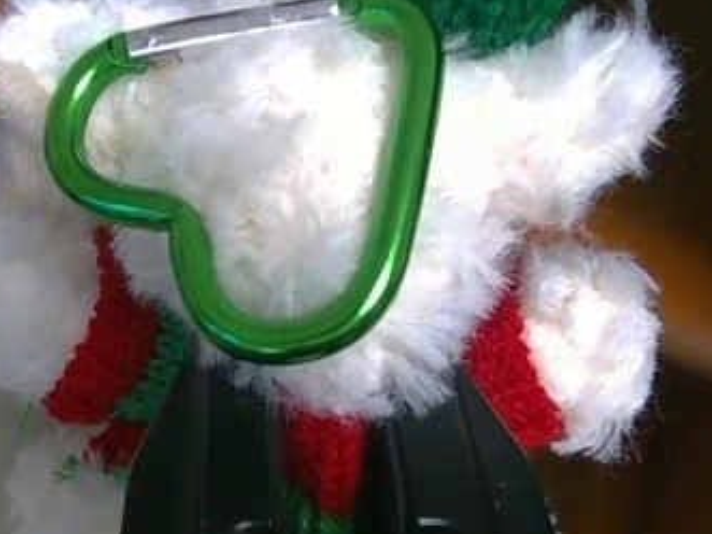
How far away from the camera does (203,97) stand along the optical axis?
3.25 inches

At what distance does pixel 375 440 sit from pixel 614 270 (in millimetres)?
40

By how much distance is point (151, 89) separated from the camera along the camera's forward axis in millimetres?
87

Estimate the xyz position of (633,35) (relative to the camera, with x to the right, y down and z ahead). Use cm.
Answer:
(2.9, -2.5, 9.4)

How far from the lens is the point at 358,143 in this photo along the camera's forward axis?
7.9 centimetres

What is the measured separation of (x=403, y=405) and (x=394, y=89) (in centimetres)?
3.0

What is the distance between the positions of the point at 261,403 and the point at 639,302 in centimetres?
4.8

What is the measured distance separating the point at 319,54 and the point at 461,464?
41mm

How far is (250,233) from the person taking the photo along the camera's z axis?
0.256 ft

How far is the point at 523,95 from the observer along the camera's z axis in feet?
0.295

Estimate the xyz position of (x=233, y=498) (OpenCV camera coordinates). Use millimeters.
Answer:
(-10, 20, 71)

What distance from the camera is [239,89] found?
0.081 metres

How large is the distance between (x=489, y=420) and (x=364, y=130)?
3.0cm

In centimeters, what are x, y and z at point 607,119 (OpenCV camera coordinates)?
(2.6, -1.6, 9.3)

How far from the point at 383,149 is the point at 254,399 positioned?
0.087 feet

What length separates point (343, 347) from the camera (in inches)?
2.97

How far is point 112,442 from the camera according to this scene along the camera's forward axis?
0.363 ft

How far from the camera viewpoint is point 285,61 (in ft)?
0.269
